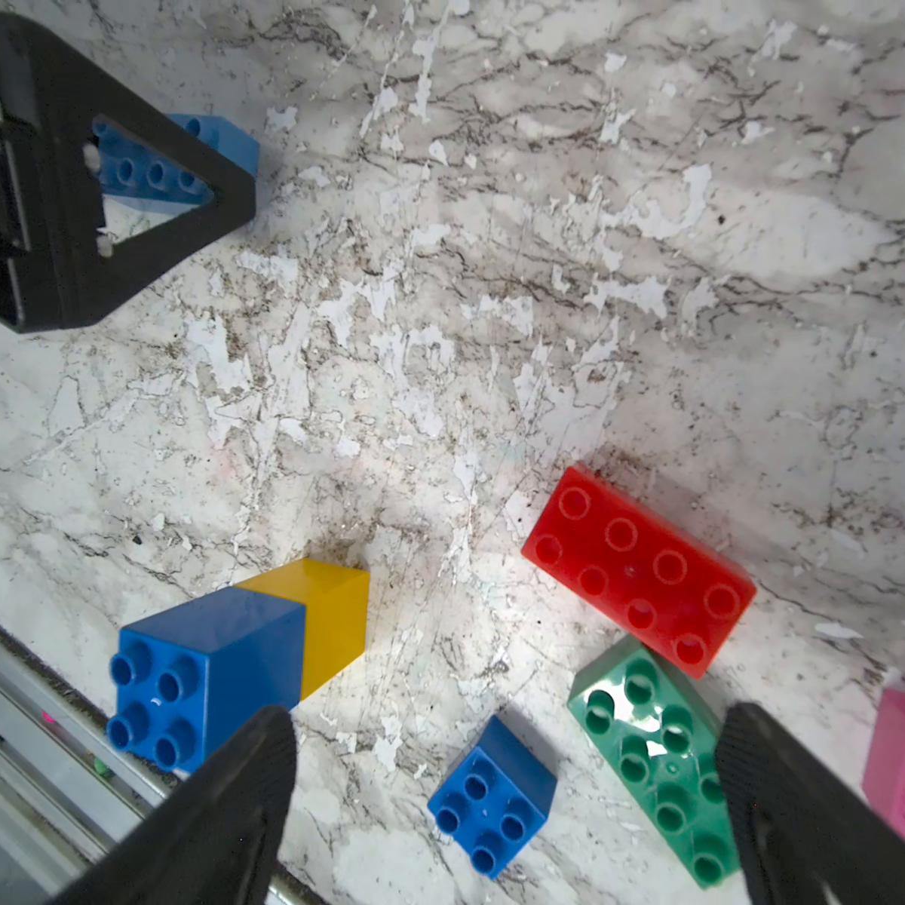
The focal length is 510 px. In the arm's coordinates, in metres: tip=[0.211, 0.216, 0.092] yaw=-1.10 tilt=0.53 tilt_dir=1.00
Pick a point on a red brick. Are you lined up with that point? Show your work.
Red brick: pixel (638, 569)
Going straight down, the gripper lands at: (566, 600)
Gap right in the picture ~ 0.025 m
Gap up in the picture ~ 0.015 m
Picture right, in the arm's axes = (cos(yaw), sin(yaw)) = (cos(-1.10), sin(-1.10)) = (0.454, -0.891)
Picture up, in the arm's axes = (-sin(yaw), cos(yaw)) = (0.891, 0.454)
Move = gap right * picture right + gap up * picture up = 0.025 * (0.454, -0.891) + 0.015 * (0.891, 0.454) = (0.025, -0.015) m
Goal = tip + move = (0.211, 0.216) + (0.025, -0.015) = (0.236, 0.201) m
Distance to move = sqrt(0.025**2 + (-0.015)**2) = 0.029 m
Lined up (within 0.02 m)? 0.029 >= 0.02, so no
